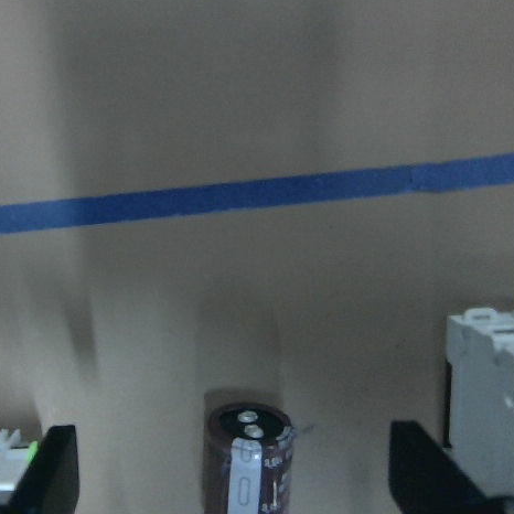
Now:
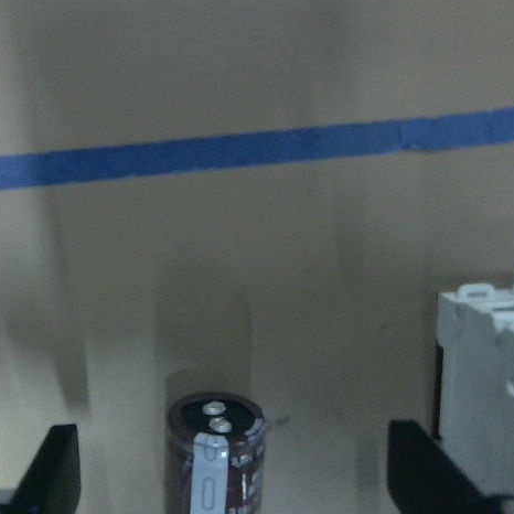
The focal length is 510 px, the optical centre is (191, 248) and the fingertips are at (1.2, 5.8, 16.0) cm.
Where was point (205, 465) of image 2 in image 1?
[241, 465]
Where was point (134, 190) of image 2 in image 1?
[178, 227]
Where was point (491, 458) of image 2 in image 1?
[494, 464]
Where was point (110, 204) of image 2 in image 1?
[157, 239]
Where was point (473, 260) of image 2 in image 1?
[479, 287]
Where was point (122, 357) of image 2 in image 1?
[166, 373]
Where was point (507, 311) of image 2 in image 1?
[507, 333]
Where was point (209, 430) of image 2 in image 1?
[244, 436]
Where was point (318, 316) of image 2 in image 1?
[339, 336]
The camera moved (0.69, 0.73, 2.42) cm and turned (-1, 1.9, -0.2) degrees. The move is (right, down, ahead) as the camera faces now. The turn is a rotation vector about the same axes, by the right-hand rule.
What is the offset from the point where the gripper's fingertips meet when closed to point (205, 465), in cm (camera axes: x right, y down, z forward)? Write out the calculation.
Same point in image 1: (241, 465)
Lens distortion: small
With the camera's turn undone = (241, 465) rotated by (1, -1.9, 0.2) degrees = (223, 454)
Shift in x = 223 − 205 = 18 px
Pixels from centre = 223 − 191 = 32 px
Depth = (focal length × move right − pixels from centre × move ahead) / shift = (510 × 0.69 − 32 × 2.42) / 18 = (351.9 − 77.44) / 18 = 274.46 / 18 = 15.2 cm
Right of the camera = (x − centre x) × depth / focal length = (205 − 191) × 15.2 / 510 = 0.4 cm
Down from the camera = (y − centre y) × depth / focal length = (465 − 248) × 15.2 / 510 = 6.5 cm
From the fingertips = (right, down, depth) − fingertips = (0.4, 6.5, 15.2) − (1.2, 5.8, 16.0) = (-0.8, 0.7, -0.8) cm
Would closing now pinch that exact spot? yes
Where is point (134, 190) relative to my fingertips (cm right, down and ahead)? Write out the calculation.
Same point in image 1: (178, 227)
Lens distortion: small
With the camera's turn undone = (178, 227) rotated by (1, -1.9, 0.2) degrees = (161, 218)
Shift in y = 218 − 190 = 28 px
Pixels from centre = 218 − 248 = -30 px
Depth = (focal length × move down − pixels from centre × move ahead) / shift = (510 × 0.73 − (-30) × 2.42) / 28 = (372.3 − (-72.6)) / 28 = 444.9 / 28 = 15.9 cm
Right of the camera = (x − centre x) × depth / focal length = (134 − 191) × 15.9 / 510 = -1.8 cm
Down from the camera = (y − centre y) × depth / focal length = (190 − 248) × 15.9 / 510 = -1.8 cm
From the fingertips = (right, down, depth) − fingertips = (-1.8, -1.8, 15.9) − (1.2, 5.8, 16.0) = (-3.0, -7.6, -0.1) cm
Would closing now pinch that exact spot? no
